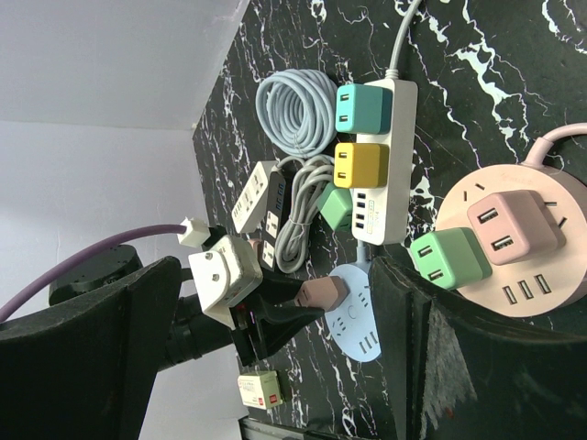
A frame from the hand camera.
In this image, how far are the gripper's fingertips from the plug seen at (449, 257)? 5.8 in
